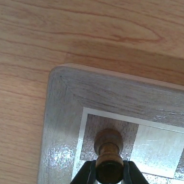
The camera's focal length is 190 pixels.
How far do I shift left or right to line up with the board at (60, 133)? left by 3.0 cm
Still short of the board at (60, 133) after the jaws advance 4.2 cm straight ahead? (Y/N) N
